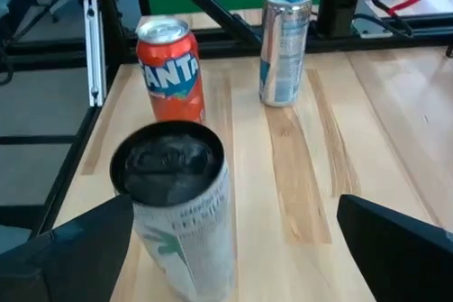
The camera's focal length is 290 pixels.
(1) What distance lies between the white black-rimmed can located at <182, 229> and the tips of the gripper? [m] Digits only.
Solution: 0.038
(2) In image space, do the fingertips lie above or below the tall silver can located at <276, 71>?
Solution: Below
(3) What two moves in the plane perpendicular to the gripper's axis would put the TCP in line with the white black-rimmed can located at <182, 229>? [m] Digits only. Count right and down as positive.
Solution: -0.026, 0.022
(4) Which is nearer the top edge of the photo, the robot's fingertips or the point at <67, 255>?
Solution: The robot's fingertips
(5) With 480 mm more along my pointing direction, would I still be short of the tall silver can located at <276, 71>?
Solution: No
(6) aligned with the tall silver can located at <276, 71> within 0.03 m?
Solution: No
